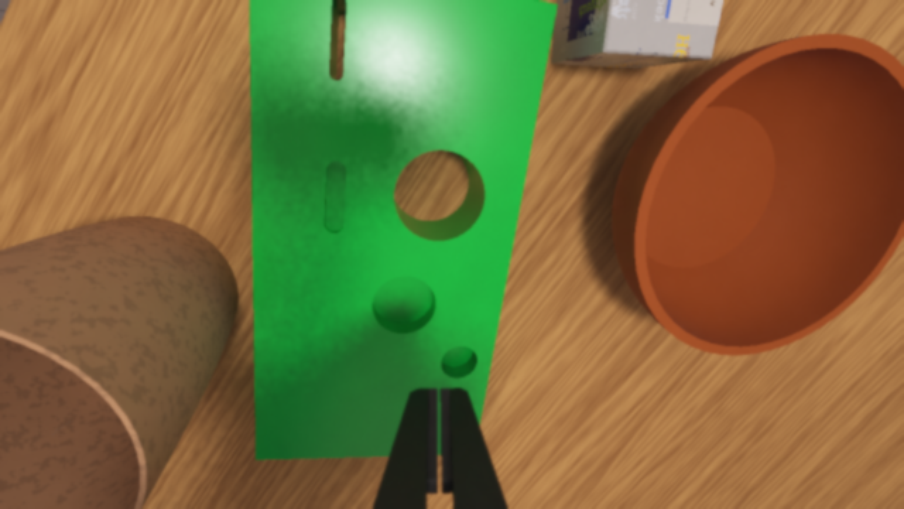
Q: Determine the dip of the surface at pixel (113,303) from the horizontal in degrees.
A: 89 deg
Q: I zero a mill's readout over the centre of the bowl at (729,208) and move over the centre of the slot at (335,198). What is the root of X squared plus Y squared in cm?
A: 19 cm
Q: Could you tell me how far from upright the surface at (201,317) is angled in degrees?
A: 3 deg
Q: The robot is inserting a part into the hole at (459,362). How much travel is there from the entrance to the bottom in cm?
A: 1 cm
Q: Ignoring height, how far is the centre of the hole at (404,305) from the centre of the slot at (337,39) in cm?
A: 11 cm
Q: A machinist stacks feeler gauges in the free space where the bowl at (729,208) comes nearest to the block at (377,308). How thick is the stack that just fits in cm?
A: 4 cm
